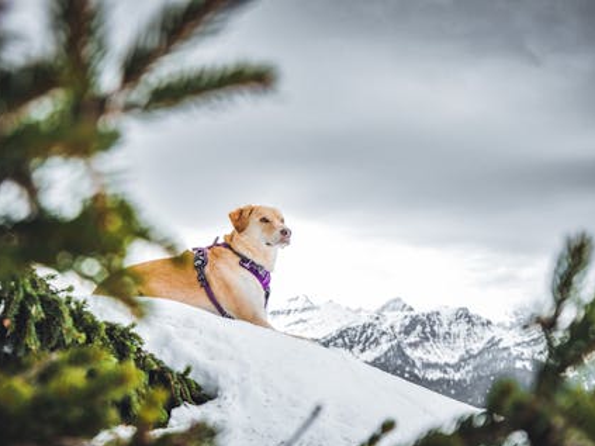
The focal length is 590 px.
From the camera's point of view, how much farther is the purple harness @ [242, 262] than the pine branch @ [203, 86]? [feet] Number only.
5.2
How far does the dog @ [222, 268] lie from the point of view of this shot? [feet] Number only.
7.2
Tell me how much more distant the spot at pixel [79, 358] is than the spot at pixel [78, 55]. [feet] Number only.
0.4
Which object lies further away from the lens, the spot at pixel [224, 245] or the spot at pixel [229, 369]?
spot at pixel [224, 245]
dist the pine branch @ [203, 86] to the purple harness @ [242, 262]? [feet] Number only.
5.3
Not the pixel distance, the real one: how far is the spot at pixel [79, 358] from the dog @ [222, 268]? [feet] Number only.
4.9
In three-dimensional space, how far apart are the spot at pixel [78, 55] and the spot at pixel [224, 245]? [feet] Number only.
5.6
